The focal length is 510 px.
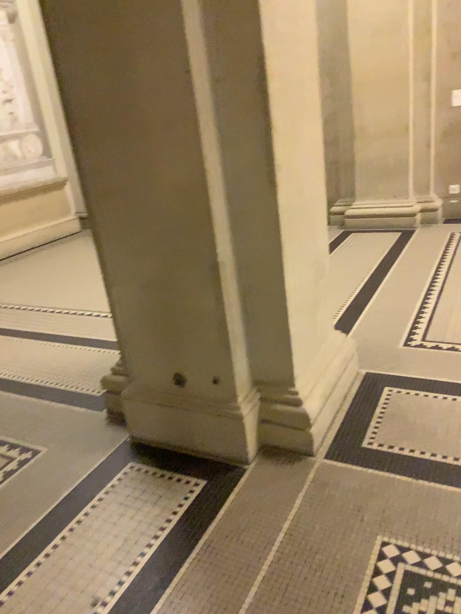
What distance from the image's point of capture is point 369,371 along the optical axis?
2.62 meters

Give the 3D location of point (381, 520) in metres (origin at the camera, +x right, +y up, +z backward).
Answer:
(0.51, -0.74, -1.70)

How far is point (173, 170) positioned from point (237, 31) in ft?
1.61

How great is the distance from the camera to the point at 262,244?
189cm

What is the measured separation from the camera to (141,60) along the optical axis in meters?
1.64

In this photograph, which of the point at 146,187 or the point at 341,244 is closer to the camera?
the point at 146,187

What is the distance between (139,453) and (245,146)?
1365 mm

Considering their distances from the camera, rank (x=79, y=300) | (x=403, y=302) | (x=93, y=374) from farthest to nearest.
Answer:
1. (x=79, y=300)
2. (x=403, y=302)
3. (x=93, y=374)

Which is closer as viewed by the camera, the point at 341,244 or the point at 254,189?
the point at 254,189

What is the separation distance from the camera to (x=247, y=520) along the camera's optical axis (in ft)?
5.83

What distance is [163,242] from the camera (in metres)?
1.87

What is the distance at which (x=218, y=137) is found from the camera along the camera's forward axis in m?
1.79

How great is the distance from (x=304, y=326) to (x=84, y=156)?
1.12m

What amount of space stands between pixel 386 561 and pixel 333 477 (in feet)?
1.35

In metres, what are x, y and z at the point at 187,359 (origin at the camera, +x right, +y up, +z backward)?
(-0.17, -0.24, -2.03)

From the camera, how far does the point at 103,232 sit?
198cm

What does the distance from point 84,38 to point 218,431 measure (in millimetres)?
1512

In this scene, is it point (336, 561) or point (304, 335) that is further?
point (304, 335)

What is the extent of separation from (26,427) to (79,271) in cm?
264

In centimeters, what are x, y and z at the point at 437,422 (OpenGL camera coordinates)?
(87, -51, -214)

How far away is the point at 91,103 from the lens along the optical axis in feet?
5.83

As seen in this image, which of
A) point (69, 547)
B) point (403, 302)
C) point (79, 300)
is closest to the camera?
point (69, 547)

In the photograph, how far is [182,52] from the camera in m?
1.60
